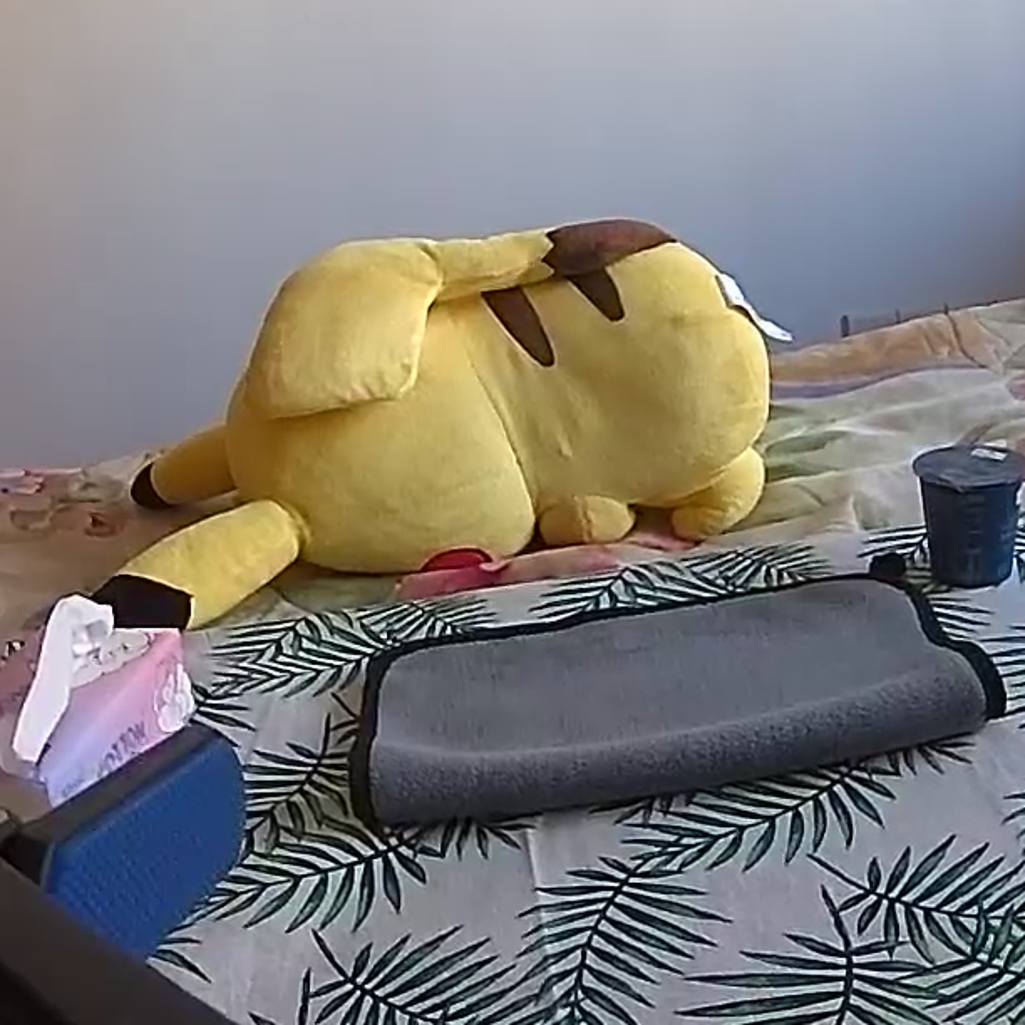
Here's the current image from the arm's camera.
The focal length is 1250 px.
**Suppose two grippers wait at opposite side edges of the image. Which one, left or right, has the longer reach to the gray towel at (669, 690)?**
left

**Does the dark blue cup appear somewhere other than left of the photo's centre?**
yes

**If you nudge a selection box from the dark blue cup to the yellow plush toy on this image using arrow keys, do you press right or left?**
left

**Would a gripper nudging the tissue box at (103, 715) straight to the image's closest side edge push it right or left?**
left

